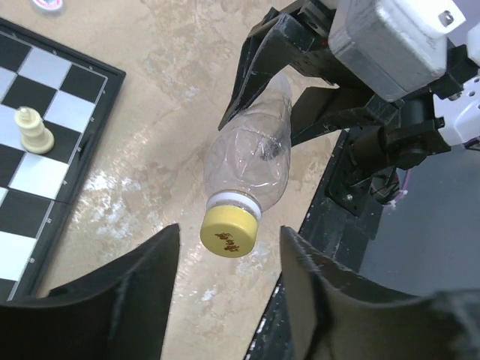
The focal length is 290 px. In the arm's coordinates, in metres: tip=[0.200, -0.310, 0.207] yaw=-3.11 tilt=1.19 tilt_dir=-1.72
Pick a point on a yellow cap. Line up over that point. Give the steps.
Yellow cap: pixel (229, 231)
Where the gripper would land: (228, 230)
Gap right in the image ~ 0.001 m
Gap up in the image ~ 0.000 m
Image right, in the arm's axes = (cos(yaw), sin(yaw)) = (cos(-3.11), sin(-3.11)) = (-1.000, -0.032)
Image up, in the arm's axes = (-sin(yaw), cos(yaw)) = (0.032, -1.000)
Move = gap right * image right + gap up * image up = 0.001 * (-1.000, -0.032) + 0.000 * (0.032, -1.000) = (-0.001, 0.000) m
Goal = tip + move = (0.200, -0.310) + (-0.001, 0.000) = (0.199, -0.310) m
Length of the move = sqrt((-0.001)**2 + 0.000**2) = 0.001 m
Lined up already (within 0.02 m)? 0.001 < 0.02, so yes
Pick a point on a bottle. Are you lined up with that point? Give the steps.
Bottle: pixel (251, 157)
Where the gripper would land: (228, 230)
Gap right in the image ~ 0.016 m
Gap up in the image ~ 0.045 m
Image right, in the arm's axes = (cos(yaw), sin(yaw)) = (cos(-3.11), sin(-3.11)) = (-1.000, -0.032)
Image up, in the arm's axes = (-sin(yaw), cos(yaw)) = (0.032, -1.000)
Move = gap right * image right + gap up * image up = 0.016 * (-1.000, -0.032) + 0.045 * (0.032, -1.000) = (-0.015, -0.046) m
Goal = tip + move = (0.200, -0.310) + (-0.015, -0.046) = (0.185, -0.356) m
Length of the move = sqrt((-0.015)**2 + (-0.046)**2) = 0.048 m
Lined up (within 0.02 m)? 0.048 >= 0.02, so no
